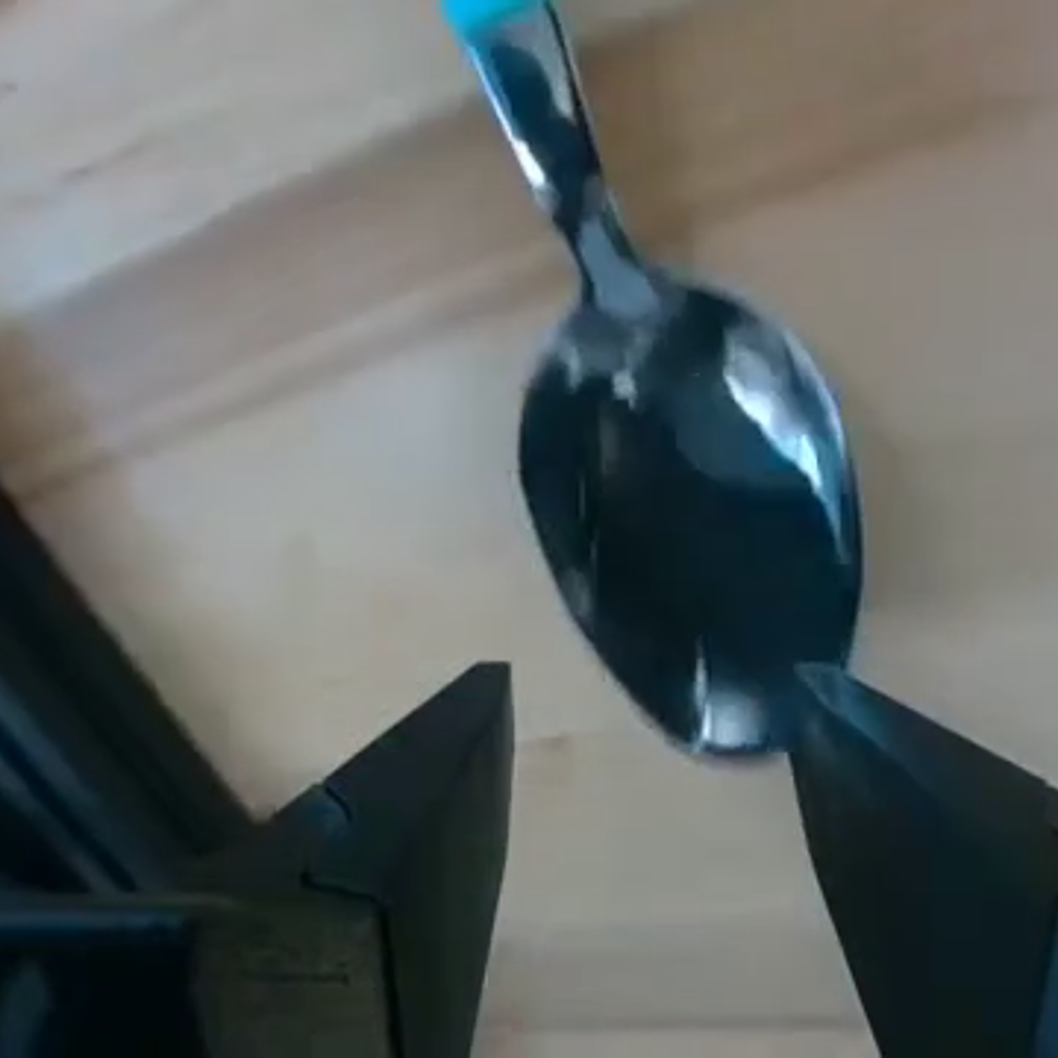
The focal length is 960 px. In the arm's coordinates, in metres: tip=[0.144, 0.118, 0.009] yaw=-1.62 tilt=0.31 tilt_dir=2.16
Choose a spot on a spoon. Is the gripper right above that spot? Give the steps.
Spoon: at (686, 465)
Spot straight below the gripper: (662, 677)
Offset right in the picture ≈ 0.001 m
Offset up in the picture ≈ 0.027 m
Picture right, in the arm's axes = (cos(yaw), sin(yaw)) = (cos(-1.62), sin(-1.62)) = (-0.049, -0.999)
Picture up, in the arm's axes = (-sin(yaw), cos(yaw)) = (0.999, -0.049)
Move = offset right × picture right + offset up × picture up = 0.001 × (-0.049, -0.999) + 0.027 × (0.999, -0.049) = (0.027, -0.002) m
New position = tip + move = (0.144, 0.118) + (0.027, -0.002) = (0.171, 0.116) m
Distance to move = √(0.027² + (-0.002)²) = 0.027 m
Lined up (within 0.02 m)? 0.027 ≥ 0.02, so no
